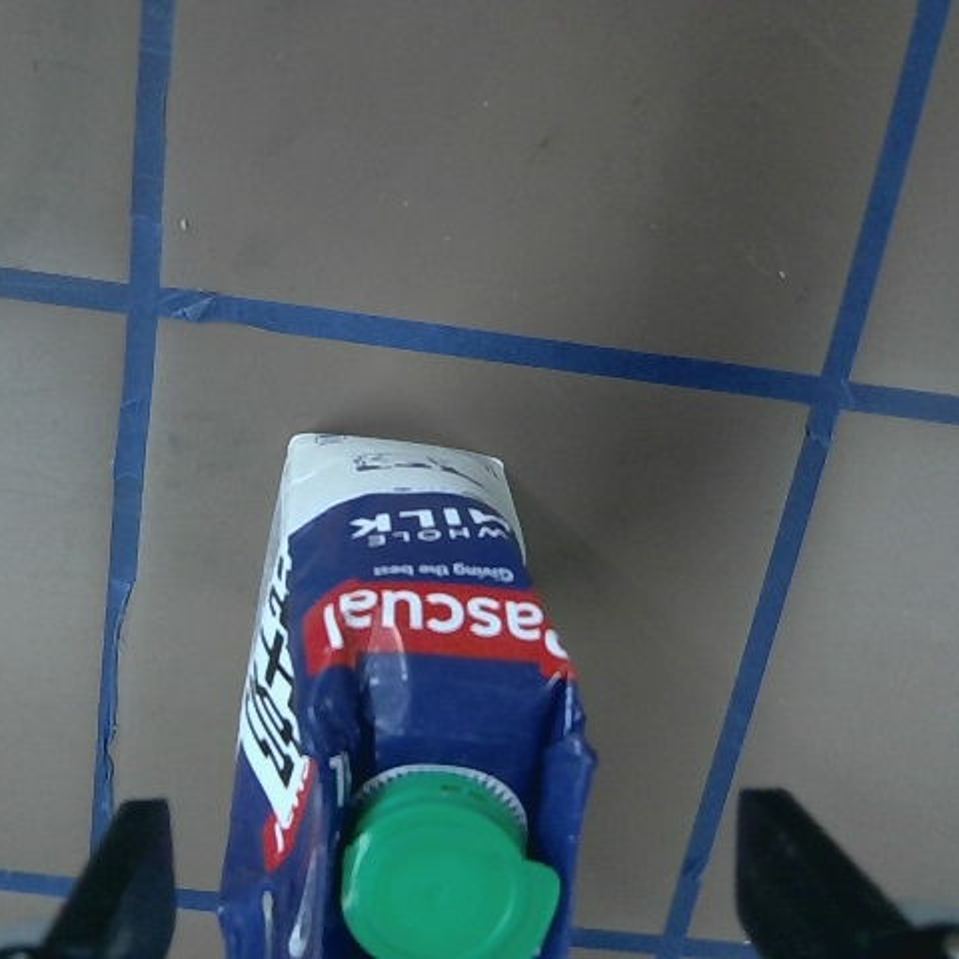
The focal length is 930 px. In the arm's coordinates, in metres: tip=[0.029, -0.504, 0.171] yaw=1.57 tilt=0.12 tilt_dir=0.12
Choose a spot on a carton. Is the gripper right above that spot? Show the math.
Carton: pixel (404, 680)
Going straight down, the gripper lands at: (448, 814)
Gap right in the picture: about -0.007 m
Gap up in the picture: about 0.023 m
Picture right, in the arm's axes = (cos(yaw), sin(yaw)) = (cos(1.57), sin(1.57)) = (0.001, 1.000)
Picture up, in the arm's axes = (-sin(yaw), cos(yaw)) = (-1.000, 0.001)
Move = gap right * picture right + gap up * picture up = -0.007 * (0.001, 1.000) + 0.023 * (-1.000, 0.001) = (-0.023, -0.007) m
Goal = tip + move = (0.029, -0.504) + (-0.023, -0.007) = (0.006, -0.511) m
Length of the move = sqrt((-0.023)^2 + (-0.007)^2) = 0.024 m
Lined up (within 0.02 m)? 0.024 >= 0.02, so no
